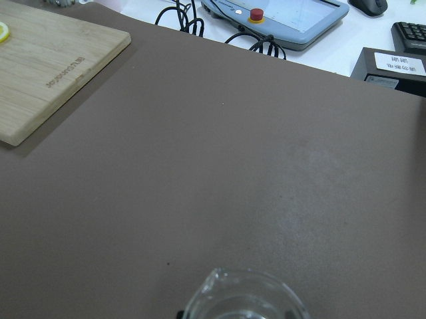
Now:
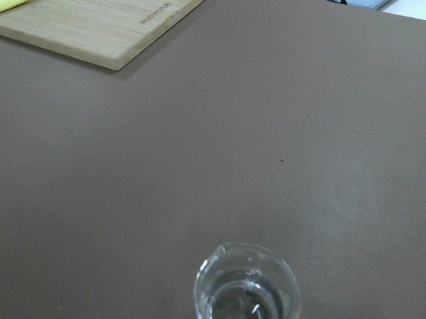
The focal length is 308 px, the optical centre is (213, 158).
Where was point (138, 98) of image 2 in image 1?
[32, 183]
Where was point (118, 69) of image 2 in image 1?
[16, 144]
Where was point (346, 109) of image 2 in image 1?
[244, 194]
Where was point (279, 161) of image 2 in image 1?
[166, 264]
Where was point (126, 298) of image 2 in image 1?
out of view
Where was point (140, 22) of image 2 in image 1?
[47, 84]
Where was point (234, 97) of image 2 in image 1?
[134, 179]
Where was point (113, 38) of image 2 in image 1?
[13, 108]
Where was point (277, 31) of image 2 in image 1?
[194, 91]
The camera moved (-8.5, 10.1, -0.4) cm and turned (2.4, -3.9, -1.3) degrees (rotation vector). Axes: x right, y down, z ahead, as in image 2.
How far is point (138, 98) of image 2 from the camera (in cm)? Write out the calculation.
Same point in image 1: (32, 183)
Lens distortion: small
Corrected for the turn = (32, 183) rotated by (-2.4, 3.9, 1.3) degrees = (58, 191)
Parallax in y = 191 − 98 = 93 px
Pixels from centre = 191 − 158 = 33 px
Depth = (focal length × move down − pixels from centre × move ahead) / parallax = (308 × 10.1 − 33 × (-0.4)) / 93 = (3110.8 − (-13.2)) / 93 = 3124 / 93 = 33.6 cm
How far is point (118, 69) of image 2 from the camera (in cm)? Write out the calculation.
Same point in image 1: (16, 144)
Lens distortion: small
Corrected for the turn = (16, 144) rotated by (-2.4, 3.9, 1.3) degrees = (45, 153)
Parallax in y = 153 − 69 = 84 px
Pixels from centre = 153 − 158 = -5 px
Depth = (focal length × move down − pixels from centre × move ahead) / parallax = (308 × 10.1 − (-5) × (-0.4)) / 84 = (3110.8 − 2) / 84 = 3108.8 / 84 = 37.0 cm
